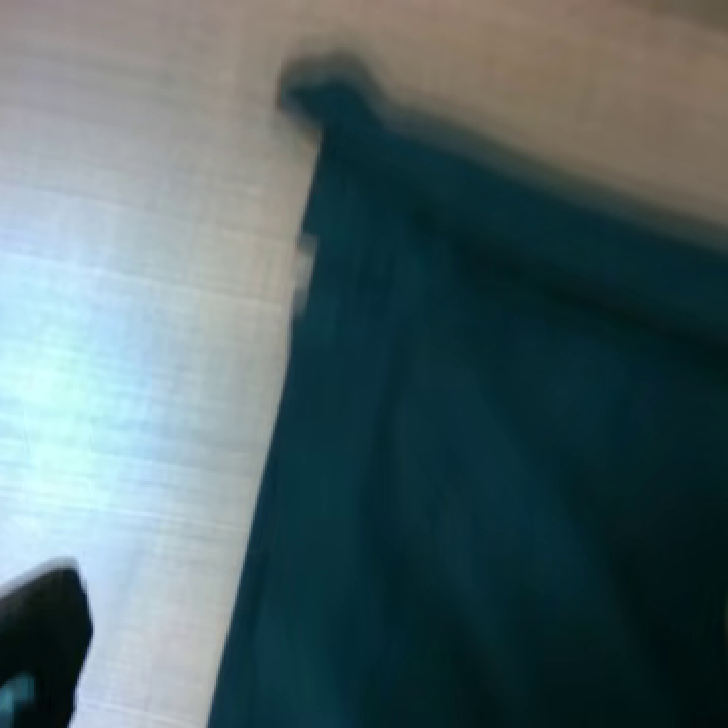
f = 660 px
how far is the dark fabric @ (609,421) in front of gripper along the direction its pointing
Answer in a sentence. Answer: Ignoring sideways offset, the dark fabric @ (609,421) is ahead of the fingertips along the approach axis by 16.2 centimeters.
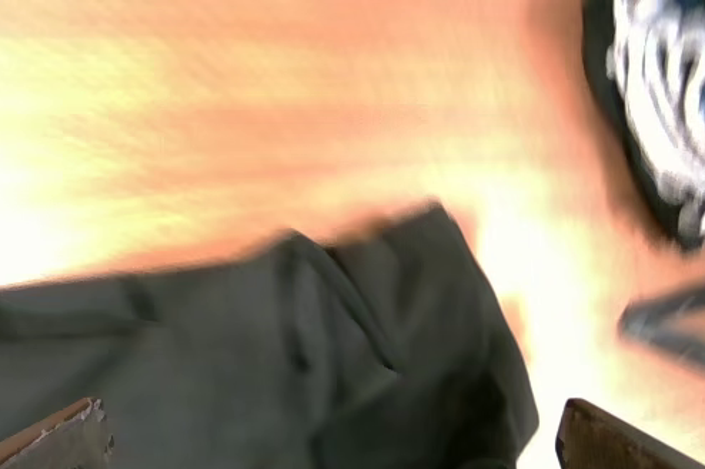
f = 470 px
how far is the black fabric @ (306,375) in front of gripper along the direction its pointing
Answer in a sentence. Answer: Ignoring sideways offset, the black fabric @ (306,375) is ahead of the fingertips along the approach axis by 12.0 centimeters.
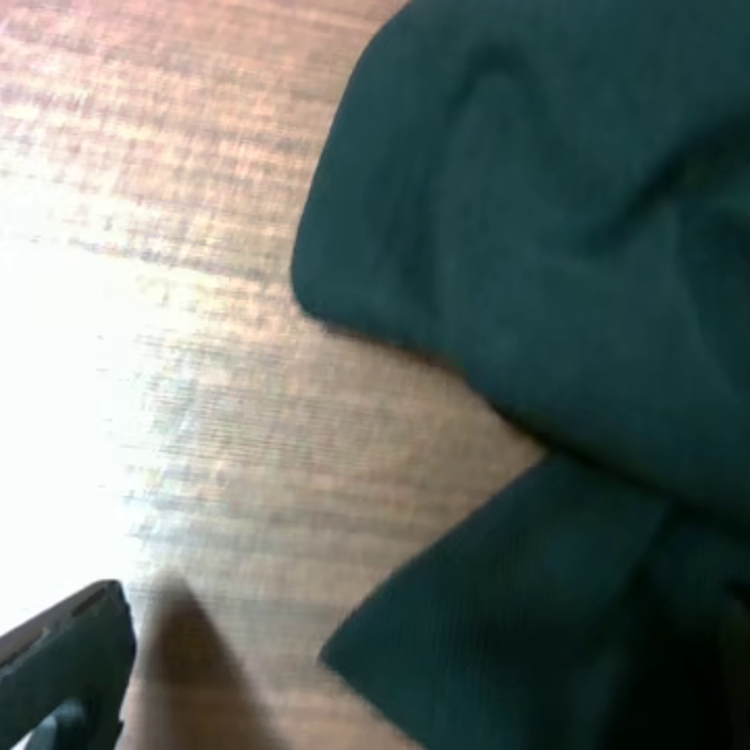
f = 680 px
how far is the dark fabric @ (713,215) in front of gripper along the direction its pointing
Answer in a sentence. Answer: Ignoring sideways offset, the dark fabric @ (713,215) is ahead of the fingertips along the approach axis by 5.0 centimeters.
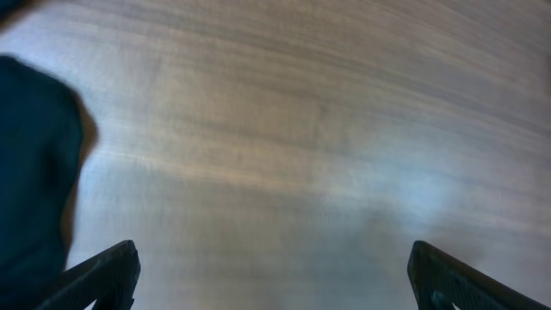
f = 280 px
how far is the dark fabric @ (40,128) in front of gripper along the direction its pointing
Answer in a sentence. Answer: Ignoring sideways offset, the dark fabric @ (40,128) is ahead of the fingertips along the approach axis by 11.2 centimeters.
